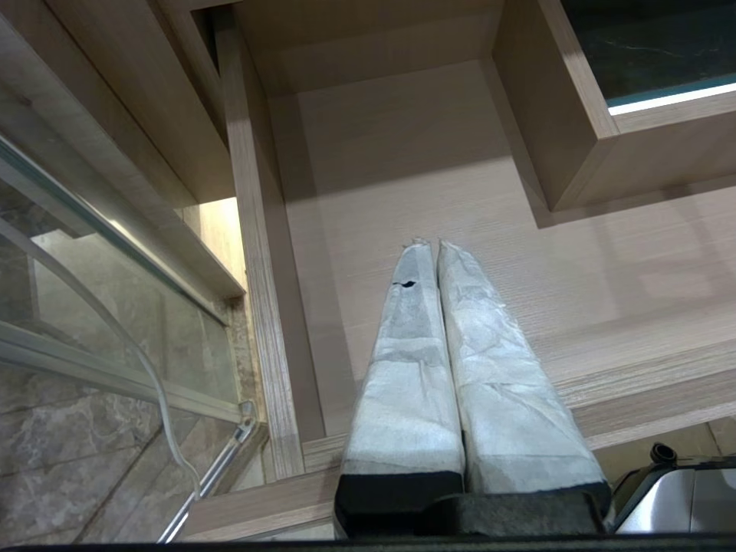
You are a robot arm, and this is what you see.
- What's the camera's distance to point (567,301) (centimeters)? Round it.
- ~45 centimeters
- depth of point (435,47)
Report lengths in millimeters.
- ~506 millimeters
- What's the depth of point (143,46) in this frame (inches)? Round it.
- ~14 inches
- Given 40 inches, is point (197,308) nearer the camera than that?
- yes
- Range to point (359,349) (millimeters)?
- ~432 millimeters
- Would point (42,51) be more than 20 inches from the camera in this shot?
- no
